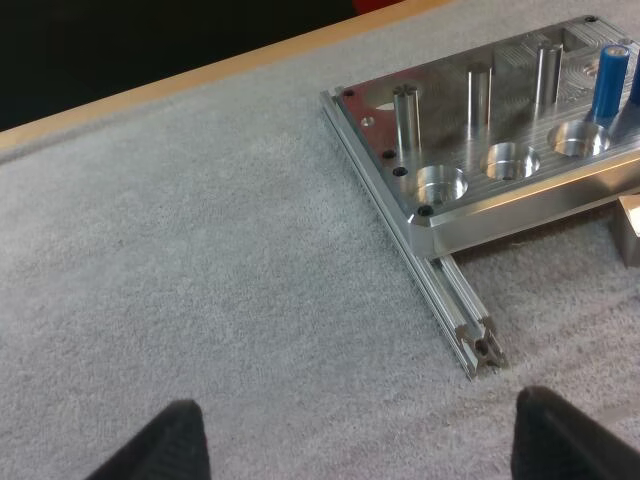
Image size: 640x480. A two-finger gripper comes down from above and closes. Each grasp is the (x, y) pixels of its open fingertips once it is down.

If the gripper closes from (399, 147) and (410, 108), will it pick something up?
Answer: Yes

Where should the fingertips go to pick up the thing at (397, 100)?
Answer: [[381, 130], [434, 124]]

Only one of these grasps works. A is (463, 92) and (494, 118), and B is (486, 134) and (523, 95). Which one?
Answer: A

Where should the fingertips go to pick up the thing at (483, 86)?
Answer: [[451, 107], [505, 104]]

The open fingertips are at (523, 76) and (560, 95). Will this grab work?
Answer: Yes

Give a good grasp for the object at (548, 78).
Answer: [[512, 93], [579, 73]]

